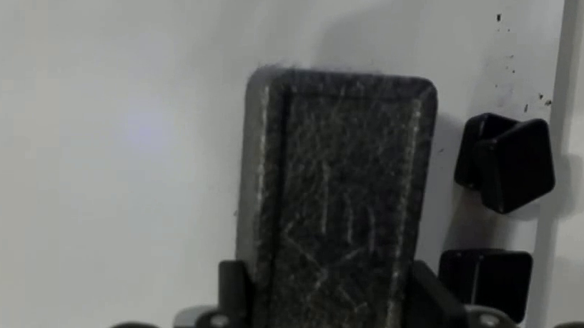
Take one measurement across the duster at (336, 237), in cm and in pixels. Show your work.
Physical size ~ 5.5 cm
Edges: (237, 230), (416, 244)
Apparent size = sqrt((416 - 237)**2 + (244 - 230)**2) = 180 px
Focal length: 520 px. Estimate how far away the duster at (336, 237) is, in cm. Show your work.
Distance = focal length * physical size / apparent size = 520 * 5.5 / 180 = 15.9 cm
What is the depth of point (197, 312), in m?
0.138
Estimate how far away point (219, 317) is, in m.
0.125
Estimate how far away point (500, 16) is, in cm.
22.4
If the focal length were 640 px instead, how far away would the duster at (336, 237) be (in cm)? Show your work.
Distance = focal length * physical size / apparent size = 640 * 5.5 / 180 = 19.6 cm
